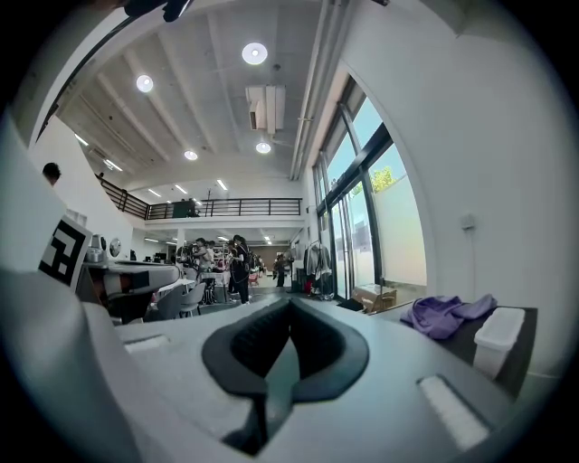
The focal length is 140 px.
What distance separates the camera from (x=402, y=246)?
128.5 centimetres

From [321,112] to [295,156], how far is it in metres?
1.88

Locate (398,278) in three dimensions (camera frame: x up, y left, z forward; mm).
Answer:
(-565, -1298, 1311)

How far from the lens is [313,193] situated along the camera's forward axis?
4.44 meters

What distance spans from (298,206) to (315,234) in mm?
1583

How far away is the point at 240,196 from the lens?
507.2 cm

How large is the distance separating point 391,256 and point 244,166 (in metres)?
5.41

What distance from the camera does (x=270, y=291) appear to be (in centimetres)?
414.2

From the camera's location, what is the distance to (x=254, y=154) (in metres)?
4.86

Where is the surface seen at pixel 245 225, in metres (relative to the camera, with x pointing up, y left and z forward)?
(0.173, 1.560, 4.816)

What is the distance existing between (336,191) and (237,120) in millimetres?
3677

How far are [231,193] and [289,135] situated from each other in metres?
3.03

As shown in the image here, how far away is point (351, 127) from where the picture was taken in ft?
6.77

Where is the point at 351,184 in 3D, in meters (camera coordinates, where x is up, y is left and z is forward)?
(0.857, -1.158, 2.323)

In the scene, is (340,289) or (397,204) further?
(340,289)

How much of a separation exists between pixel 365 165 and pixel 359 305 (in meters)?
1.99

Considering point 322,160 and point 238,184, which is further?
point 238,184

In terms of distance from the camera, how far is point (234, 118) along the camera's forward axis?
328.7 centimetres

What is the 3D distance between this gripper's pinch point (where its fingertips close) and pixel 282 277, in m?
5.17

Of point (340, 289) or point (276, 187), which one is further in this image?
point (276, 187)

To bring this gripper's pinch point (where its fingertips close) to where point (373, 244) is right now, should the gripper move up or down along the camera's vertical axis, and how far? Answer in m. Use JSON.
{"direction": "down", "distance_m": 0.151}

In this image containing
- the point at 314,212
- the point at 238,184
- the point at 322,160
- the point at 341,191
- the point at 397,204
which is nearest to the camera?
the point at 397,204

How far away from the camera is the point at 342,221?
2.69 meters

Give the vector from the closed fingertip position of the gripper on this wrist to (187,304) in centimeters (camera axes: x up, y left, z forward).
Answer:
(-87.4, 125.6, 124.9)

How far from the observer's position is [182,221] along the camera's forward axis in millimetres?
4352

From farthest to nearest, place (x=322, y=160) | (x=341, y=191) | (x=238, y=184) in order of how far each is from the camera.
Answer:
(x=238, y=184) → (x=322, y=160) → (x=341, y=191)

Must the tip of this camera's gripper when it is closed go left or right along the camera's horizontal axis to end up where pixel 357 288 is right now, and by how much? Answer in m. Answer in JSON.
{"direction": "right", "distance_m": 0.862}
